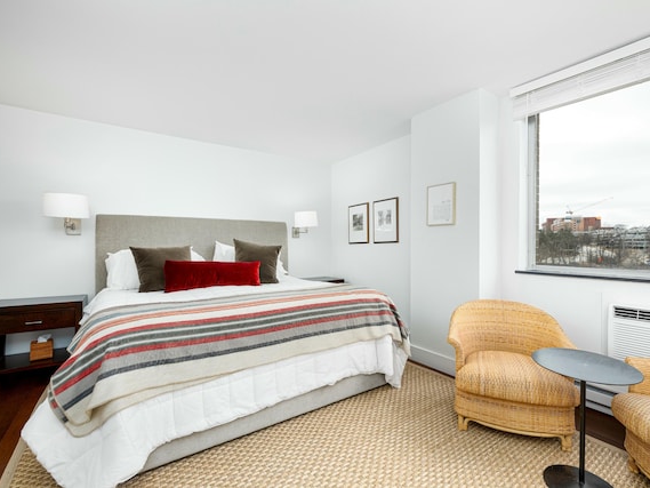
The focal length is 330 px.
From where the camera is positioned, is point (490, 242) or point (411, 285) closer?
point (490, 242)

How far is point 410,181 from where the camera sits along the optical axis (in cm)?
356

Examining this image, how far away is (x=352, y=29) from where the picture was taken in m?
2.01

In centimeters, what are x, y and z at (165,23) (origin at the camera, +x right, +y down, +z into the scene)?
(-95, -131, 199)

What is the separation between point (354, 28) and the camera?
2.00m

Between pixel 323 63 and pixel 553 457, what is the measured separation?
2.89 metres

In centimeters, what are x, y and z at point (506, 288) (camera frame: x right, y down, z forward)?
(164, 40, 286)

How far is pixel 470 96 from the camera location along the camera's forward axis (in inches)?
111

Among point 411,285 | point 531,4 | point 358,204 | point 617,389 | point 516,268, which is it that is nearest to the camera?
point 531,4

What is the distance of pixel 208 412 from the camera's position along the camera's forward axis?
183cm

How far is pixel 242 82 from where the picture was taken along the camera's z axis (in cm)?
270

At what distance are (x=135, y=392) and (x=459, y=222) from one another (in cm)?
264

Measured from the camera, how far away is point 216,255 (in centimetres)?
392

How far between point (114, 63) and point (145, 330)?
6.42ft

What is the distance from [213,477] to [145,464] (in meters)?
0.35

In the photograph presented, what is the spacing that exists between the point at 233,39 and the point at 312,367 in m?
2.22

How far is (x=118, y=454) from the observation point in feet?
4.92

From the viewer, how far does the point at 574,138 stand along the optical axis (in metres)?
2.57

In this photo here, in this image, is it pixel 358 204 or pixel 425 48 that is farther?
pixel 358 204

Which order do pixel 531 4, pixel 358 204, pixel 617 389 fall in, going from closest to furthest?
pixel 531 4 → pixel 617 389 → pixel 358 204

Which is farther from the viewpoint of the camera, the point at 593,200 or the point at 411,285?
the point at 411,285

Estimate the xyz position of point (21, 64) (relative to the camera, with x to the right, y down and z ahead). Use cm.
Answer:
(-219, -130, 247)

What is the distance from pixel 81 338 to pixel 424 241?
9.09ft
